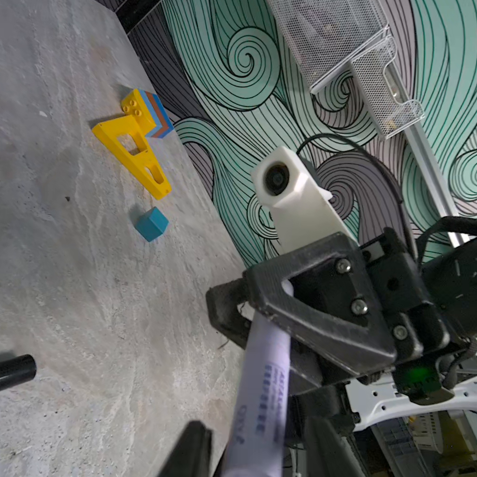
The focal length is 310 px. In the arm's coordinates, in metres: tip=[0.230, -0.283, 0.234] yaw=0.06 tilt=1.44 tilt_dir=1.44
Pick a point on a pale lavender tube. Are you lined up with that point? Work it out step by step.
Pale lavender tube: pixel (263, 388)
Going straight down, the gripper lands at: (257, 434)
Offset right in the image ~ -0.007 m
Offset up in the image ~ 0.008 m
Image right, in the arm's axes = (cos(yaw), sin(yaw)) = (cos(0.06), sin(0.06)) = (0.998, 0.060)
Image up, in the arm's axes = (-sin(yaw), cos(yaw)) = (-0.060, 0.998)
Move = offset right * image right + offset up * image up = -0.007 * (0.998, 0.060) + 0.008 * (-0.060, 0.998) = (-0.007, 0.008) m
Goal = tip + move = (0.230, -0.283) + (-0.007, 0.008) = (0.223, -0.275) m
Distance to move = sqrt((-0.007)**2 + 0.008**2) = 0.011 m
Lined up (within 0.02 m)? 0.011 < 0.02, so yes
